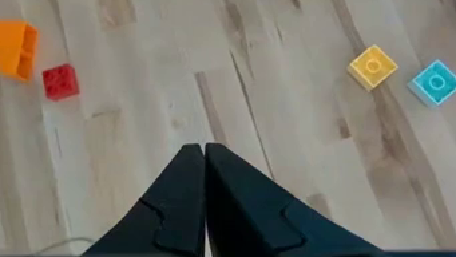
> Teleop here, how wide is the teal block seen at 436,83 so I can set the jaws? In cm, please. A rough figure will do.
The teal block seen at 436,83: about 4cm.
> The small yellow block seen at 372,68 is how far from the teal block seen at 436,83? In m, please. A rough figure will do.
0.06m
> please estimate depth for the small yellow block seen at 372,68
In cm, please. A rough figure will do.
The depth is 43cm.
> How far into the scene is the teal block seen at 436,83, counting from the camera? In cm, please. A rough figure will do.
I'd estimate 41cm.
